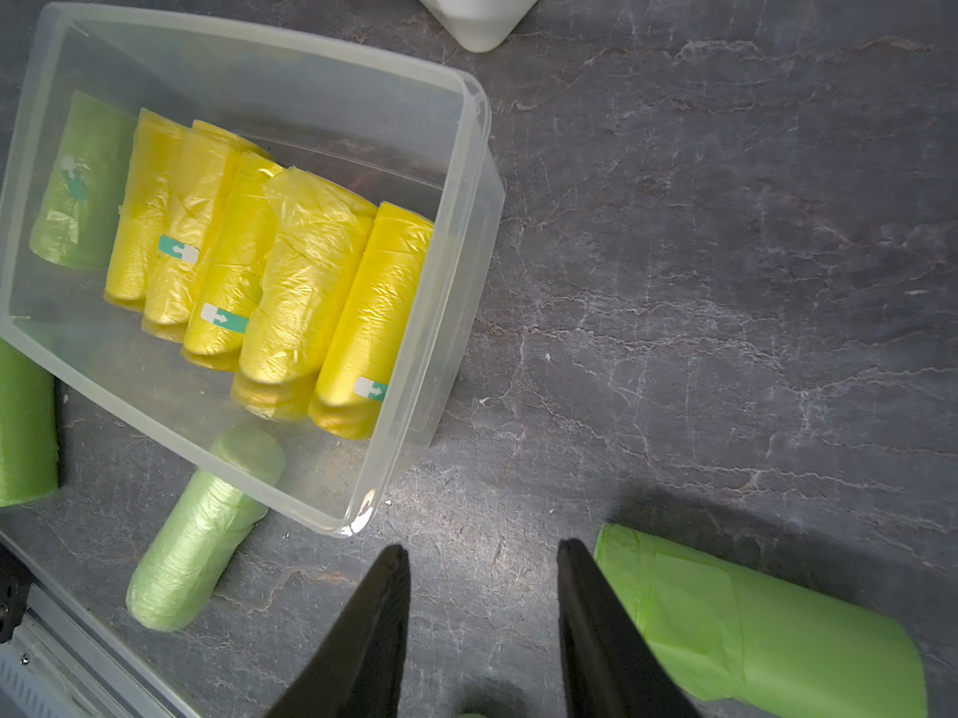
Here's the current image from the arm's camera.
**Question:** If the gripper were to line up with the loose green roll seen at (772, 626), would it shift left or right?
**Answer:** right

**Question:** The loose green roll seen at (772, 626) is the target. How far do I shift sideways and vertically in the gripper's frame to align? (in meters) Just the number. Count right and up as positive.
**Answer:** [0.123, -0.088]

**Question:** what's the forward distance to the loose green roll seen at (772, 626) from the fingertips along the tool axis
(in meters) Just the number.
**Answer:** 0.042

